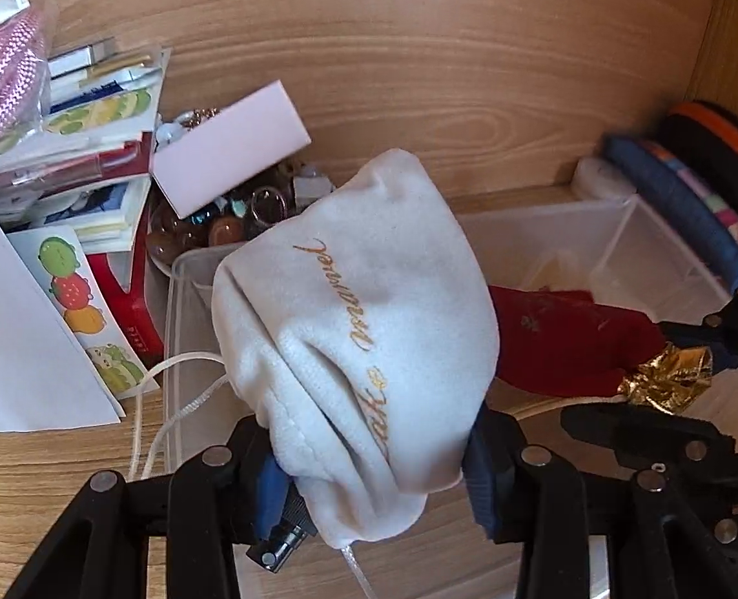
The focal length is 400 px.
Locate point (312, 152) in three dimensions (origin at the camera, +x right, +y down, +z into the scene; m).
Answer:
(-0.037, -0.095, 0.245)

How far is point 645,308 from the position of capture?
0.665 feet

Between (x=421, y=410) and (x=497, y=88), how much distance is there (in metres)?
0.254

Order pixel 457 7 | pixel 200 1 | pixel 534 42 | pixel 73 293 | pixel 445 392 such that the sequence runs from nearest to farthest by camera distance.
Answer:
pixel 445 392, pixel 73 293, pixel 200 1, pixel 457 7, pixel 534 42

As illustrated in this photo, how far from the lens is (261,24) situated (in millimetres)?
174

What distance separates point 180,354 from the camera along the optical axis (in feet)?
0.389

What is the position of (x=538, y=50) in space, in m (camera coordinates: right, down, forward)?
(0.125, -0.183, 0.232)

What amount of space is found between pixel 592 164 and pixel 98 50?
0.389 metres

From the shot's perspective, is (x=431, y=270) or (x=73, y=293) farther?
(x=73, y=293)

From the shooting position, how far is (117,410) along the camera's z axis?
0.548 ft

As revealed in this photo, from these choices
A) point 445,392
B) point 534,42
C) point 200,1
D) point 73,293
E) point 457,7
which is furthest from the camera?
point 534,42

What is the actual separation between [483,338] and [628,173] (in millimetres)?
324

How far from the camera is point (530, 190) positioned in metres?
0.332

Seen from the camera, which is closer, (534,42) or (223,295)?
(223,295)

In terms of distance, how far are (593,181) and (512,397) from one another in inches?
10.96

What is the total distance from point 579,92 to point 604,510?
329mm

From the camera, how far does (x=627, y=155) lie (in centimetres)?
29.5

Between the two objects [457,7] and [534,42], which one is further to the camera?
[534,42]

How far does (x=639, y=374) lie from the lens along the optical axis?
9.9 centimetres

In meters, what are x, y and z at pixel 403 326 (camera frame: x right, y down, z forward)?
(0.008, 0.006, 0.088)

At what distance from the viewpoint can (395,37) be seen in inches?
8.01

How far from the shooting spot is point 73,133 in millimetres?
98

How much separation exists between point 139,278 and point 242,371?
107 mm
